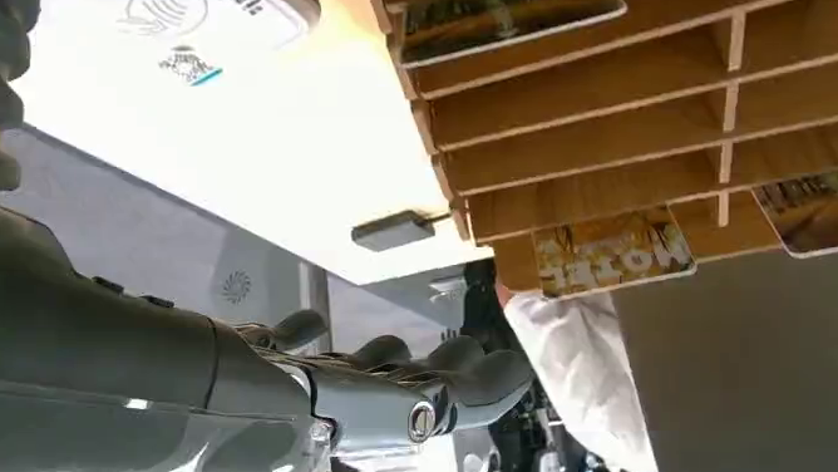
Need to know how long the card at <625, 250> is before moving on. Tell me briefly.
53 millimetres, roughly.
